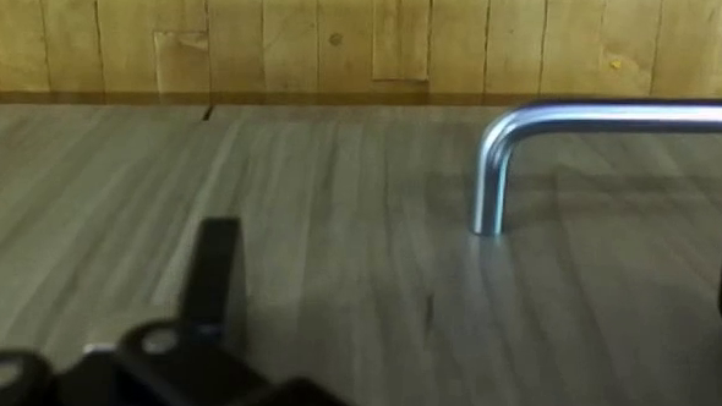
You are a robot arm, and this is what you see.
Question: Quick one: depth of point (477, 33)?
Answer: It's about 91.3 cm away.

Question: Could you estimate how far point (186, 37) is from the camera?
Answer: I'd estimate 91.1 cm.

Question: Depth reading at point (58, 6)?
Answer: The camera is 89.9 cm from point (58, 6).

Question: Let me know the depth of point (513, 99).
Answer: Approximately 93.9 cm.

Question: How far back from the lens is point (289, 77)?
Answer: It's about 92.7 cm away.

Question: What depth would a depth sensor at the camera report for point (295, 51)?
Answer: It's roughly 91.8 cm from the lens.

Question: Give the depth of point (532, 61) relative to the camera.
Answer: About 92.5 cm from the camera.

